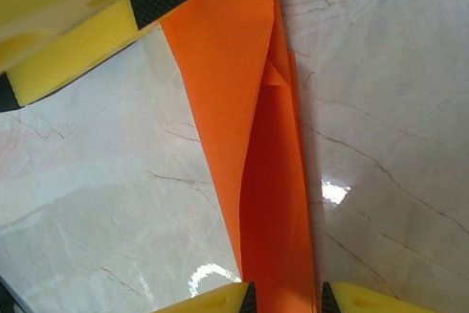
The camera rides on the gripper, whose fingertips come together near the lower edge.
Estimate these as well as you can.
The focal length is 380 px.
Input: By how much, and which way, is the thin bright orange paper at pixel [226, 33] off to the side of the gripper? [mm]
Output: 16 mm left to line up with the thin bright orange paper at pixel [226, 33].
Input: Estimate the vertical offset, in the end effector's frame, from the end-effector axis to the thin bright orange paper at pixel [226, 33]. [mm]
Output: The TCP, moving up or down in the end effector's frame to center on the thin bright orange paper at pixel [226, 33], needs to go 59 mm up.
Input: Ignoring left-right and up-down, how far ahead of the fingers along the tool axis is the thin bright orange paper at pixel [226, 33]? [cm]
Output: Approximately 3.4 cm.
